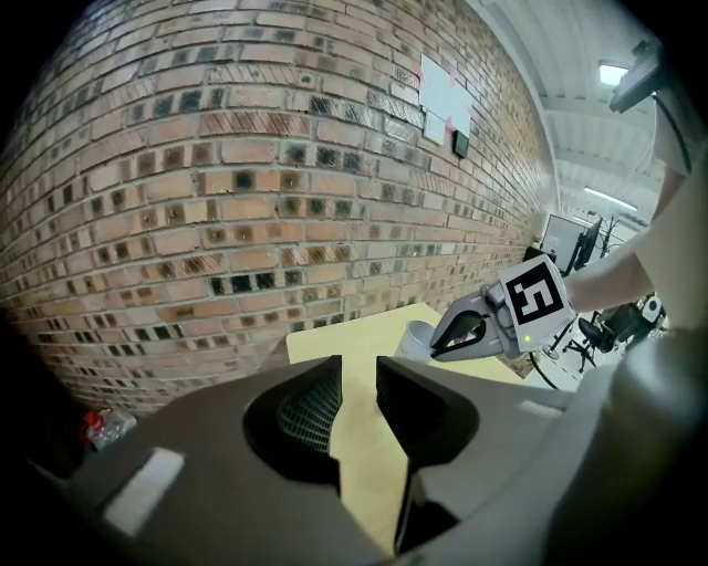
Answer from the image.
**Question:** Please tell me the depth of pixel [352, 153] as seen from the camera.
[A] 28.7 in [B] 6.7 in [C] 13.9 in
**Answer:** [C] 13.9 in

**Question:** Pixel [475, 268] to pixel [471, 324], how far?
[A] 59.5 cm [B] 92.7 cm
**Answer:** [B] 92.7 cm

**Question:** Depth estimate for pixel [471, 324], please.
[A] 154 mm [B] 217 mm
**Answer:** [B] 217 mm

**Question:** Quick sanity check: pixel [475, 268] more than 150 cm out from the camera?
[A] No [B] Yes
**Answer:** [A] No

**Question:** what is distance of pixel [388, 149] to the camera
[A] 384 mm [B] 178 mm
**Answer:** [A] 384 mm

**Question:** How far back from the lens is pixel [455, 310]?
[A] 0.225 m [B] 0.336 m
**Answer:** [A] 0.225 m

